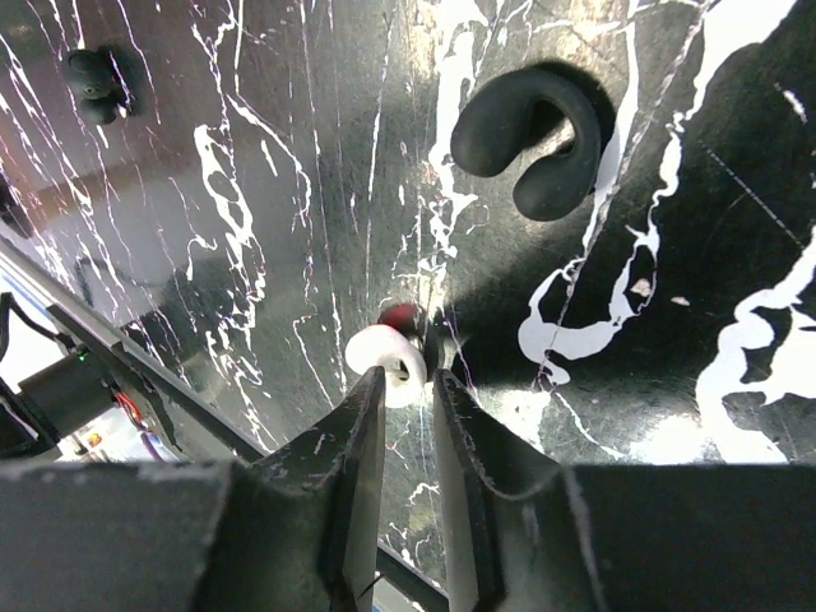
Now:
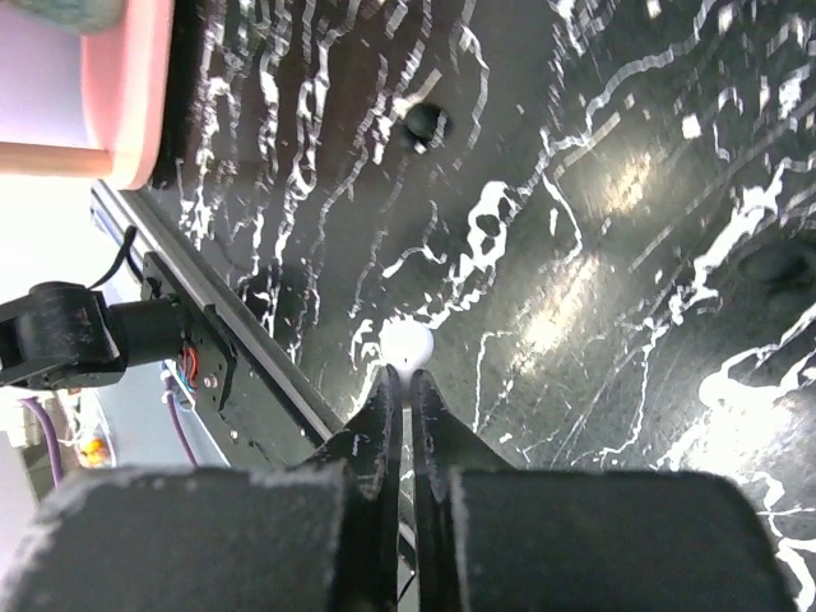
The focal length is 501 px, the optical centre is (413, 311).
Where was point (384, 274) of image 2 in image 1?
[188, 278]
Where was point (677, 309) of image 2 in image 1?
[443, 234]
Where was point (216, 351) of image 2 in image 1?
[135, 391]
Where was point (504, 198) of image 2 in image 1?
[213, 143]
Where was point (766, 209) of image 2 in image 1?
[474, 27]
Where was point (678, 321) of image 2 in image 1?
[453, 253]
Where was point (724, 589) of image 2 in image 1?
on the gripper
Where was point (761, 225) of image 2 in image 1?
[478, 57]
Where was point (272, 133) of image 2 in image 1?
[30, 147]
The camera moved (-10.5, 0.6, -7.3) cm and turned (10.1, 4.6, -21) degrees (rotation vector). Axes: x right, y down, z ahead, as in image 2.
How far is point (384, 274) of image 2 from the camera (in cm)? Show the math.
Same point in image 1: (188, 278)
Lens distortion: small
Corrected for the turn = (188, 278) rotated by (-10.1, -4.6, 21) degrees = (153, 277)
Disparity in x = 153 - 384 = -231 px
Pixels from centre = 153 - 413 = -260 px
Depth = (focal length * move right - pixels from centre * move ahead) / disparity = (501 * (-10.5) - (-260) * (-7.3)) / (-231) = (-5260.5 - 1898) / (-231) = -7158.5 / (-231) = 31.0 cm
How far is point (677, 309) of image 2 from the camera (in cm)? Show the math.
Same point in image 1: (443, 234)
Lens distortion: small
Corrected for the turn = (443, 234) rotated by (-10.1, -4.6, 21) degrees = (413, 329)
Disparity in x = 413 - 677 = -264 px
Pixels from centre = 413 - 413 = 0 px
Depth = (focal length * move right - pixels from centre * move ahead) / disparity = (501 * (-10.5) - 0 * (-7.3)) / (-264) = (-5260.5 - 0) / (-264) = -5260.5 / (-264) = 19.9 cm
